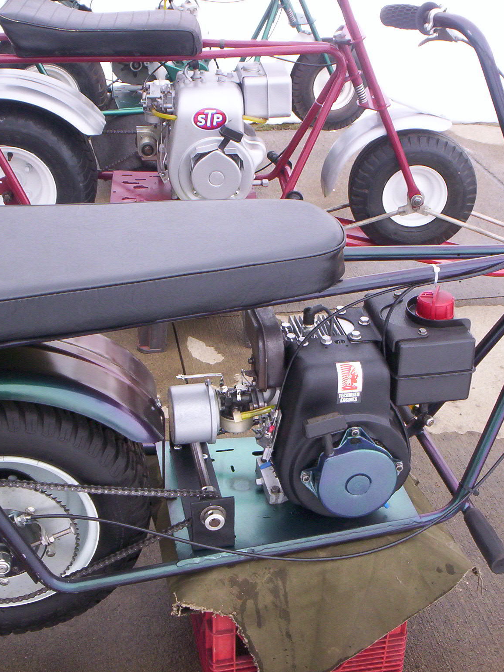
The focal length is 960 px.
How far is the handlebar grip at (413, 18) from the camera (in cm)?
144.0
